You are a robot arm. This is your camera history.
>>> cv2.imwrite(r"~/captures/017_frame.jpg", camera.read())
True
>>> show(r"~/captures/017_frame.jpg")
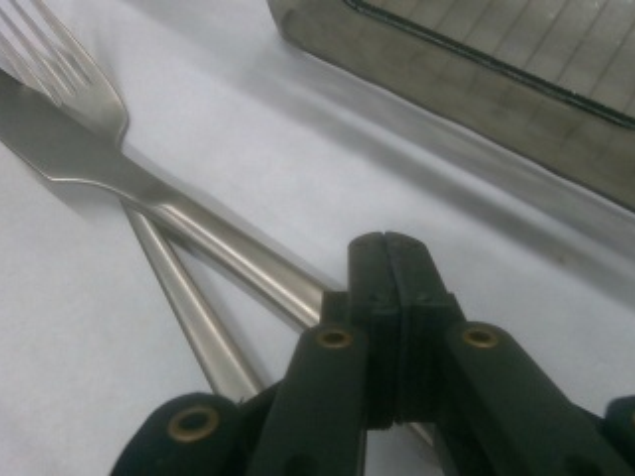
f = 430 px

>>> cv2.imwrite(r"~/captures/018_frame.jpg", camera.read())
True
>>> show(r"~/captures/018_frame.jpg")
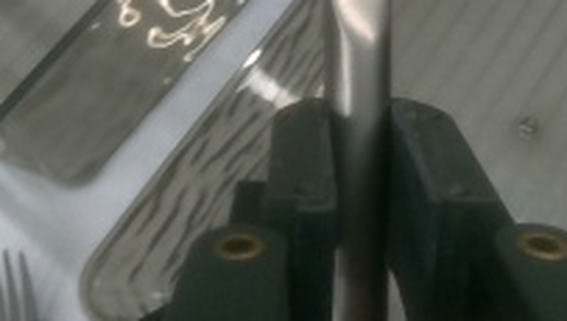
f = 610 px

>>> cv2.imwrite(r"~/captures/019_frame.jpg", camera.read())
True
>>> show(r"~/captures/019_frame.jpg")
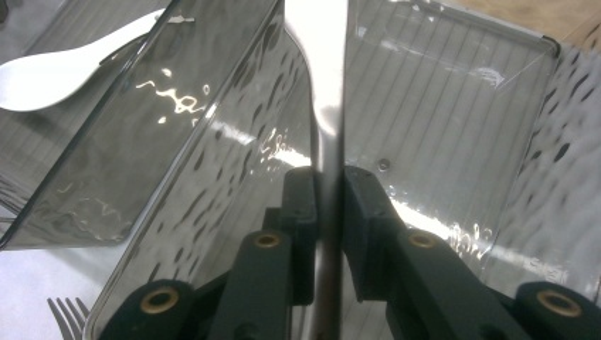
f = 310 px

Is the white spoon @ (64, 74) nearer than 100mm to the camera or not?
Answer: no
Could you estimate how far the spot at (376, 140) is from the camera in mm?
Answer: 196
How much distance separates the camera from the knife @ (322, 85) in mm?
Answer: 86
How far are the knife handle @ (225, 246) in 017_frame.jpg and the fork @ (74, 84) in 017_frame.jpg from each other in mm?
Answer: 103
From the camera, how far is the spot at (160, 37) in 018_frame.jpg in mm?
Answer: 209
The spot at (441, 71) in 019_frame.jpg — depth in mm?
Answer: 205
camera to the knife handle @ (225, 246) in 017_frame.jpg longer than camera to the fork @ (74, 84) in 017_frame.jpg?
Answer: no
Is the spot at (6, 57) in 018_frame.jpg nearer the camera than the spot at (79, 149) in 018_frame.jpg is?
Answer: no
